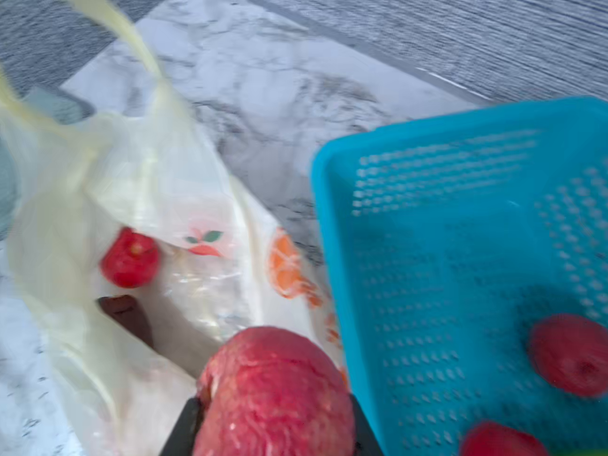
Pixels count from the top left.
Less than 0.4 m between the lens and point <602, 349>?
yes
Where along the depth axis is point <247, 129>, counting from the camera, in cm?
45 cm
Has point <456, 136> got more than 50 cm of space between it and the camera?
no
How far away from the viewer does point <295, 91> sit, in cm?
48 cm
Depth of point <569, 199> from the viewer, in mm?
331 mm
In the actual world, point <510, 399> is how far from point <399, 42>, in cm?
42 cm
